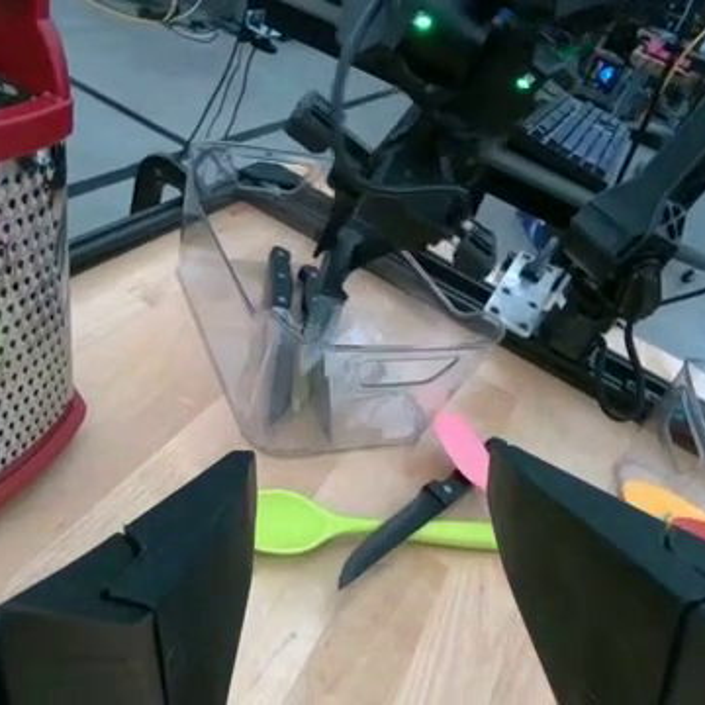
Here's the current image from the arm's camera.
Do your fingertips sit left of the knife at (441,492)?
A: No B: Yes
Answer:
B: Yes
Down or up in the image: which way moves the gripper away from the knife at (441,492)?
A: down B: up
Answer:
B: up
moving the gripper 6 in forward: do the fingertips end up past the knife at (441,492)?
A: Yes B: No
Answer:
B: No
